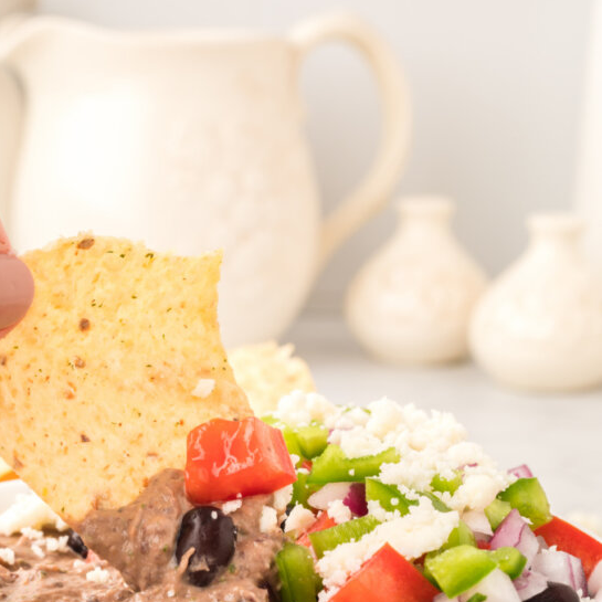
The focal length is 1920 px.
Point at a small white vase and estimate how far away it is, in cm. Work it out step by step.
Position in the image: (416, 289)
Opposite edges: (400, 362), (439, 196)
Size in pixels = √((439 - 400)² + (362 - 196)²) = 171 px
Real size ≈ 7.7 cm
Distance = focal length × real size / size in pixels = 1920 × 7.7 / 171 = 86.5 cm
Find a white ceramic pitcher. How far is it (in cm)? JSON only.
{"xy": [191, 149], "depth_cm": 79.6}
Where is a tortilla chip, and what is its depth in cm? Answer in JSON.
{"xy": [91, 372], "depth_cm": 38.6}
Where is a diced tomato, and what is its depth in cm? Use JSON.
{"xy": [381, 595], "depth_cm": 34.1}
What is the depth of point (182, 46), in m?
0.788
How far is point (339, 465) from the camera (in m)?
0.379
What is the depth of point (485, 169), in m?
0.932
